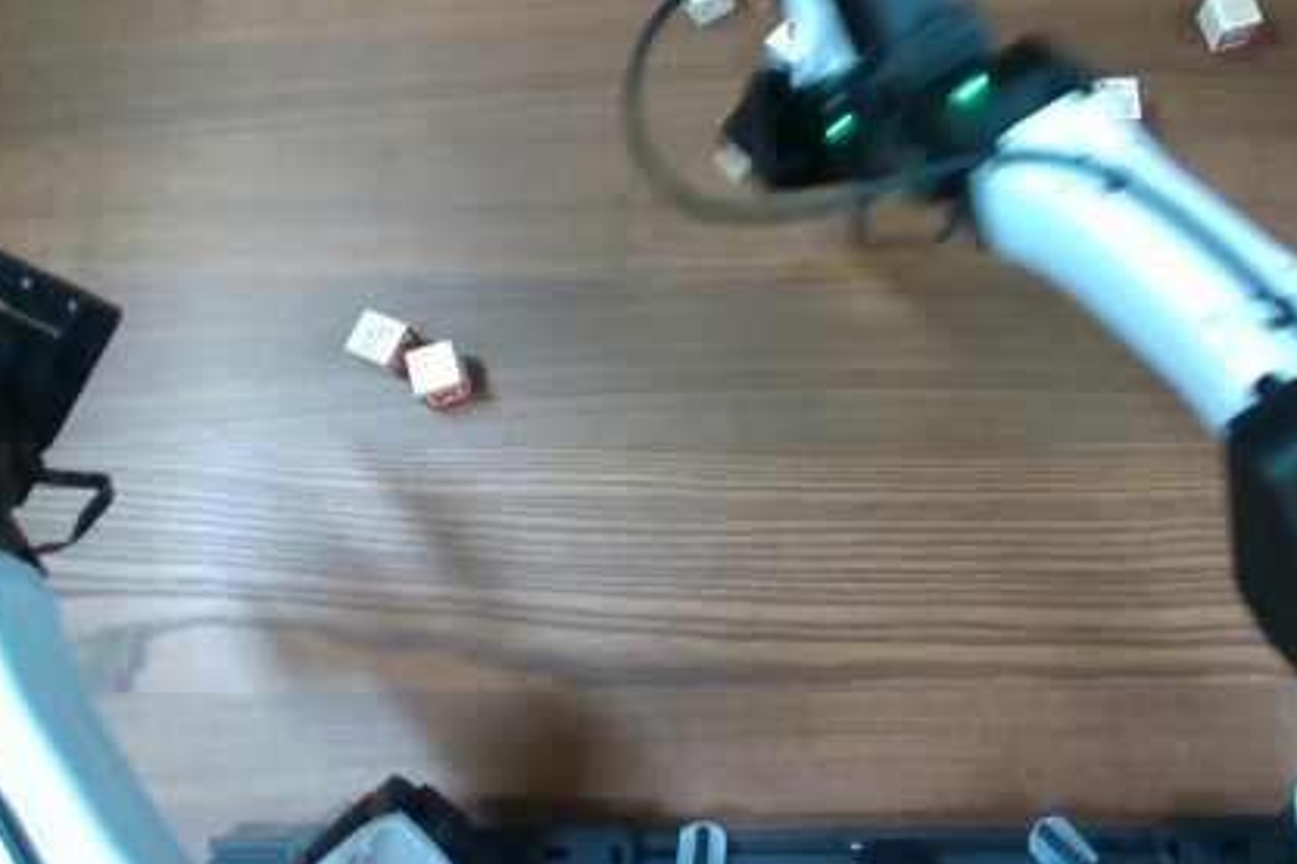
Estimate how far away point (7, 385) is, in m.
0.62
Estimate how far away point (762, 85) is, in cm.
74.8
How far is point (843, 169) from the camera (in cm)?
77.1
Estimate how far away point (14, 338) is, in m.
0.63
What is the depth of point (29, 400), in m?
0.63
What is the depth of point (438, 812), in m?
0.71
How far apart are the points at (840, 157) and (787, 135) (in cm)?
3.1
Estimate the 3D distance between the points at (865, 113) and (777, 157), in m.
0.06
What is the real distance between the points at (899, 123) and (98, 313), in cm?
37.8
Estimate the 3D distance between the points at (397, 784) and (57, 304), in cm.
28.0
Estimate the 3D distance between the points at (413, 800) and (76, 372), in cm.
26.2
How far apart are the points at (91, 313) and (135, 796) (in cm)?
28.3
